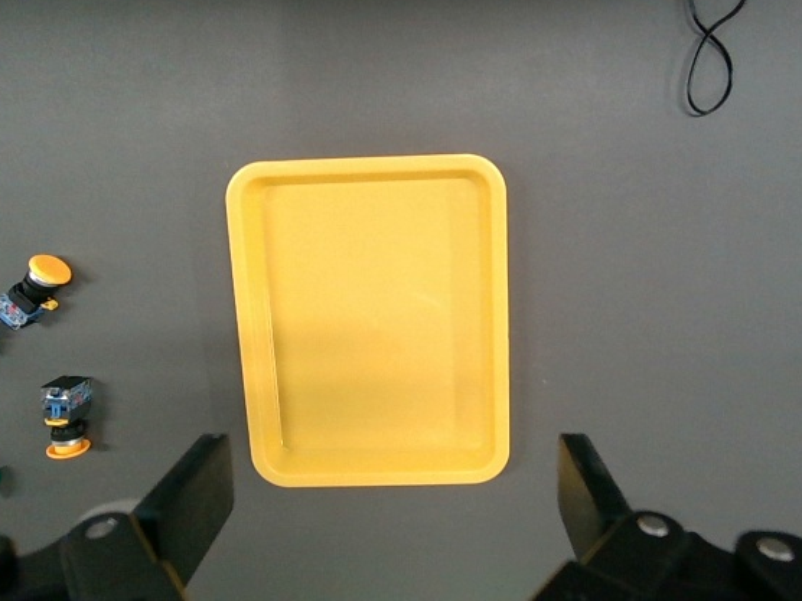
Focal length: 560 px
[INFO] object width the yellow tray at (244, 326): 10 inches
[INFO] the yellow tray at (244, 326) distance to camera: 22 inches
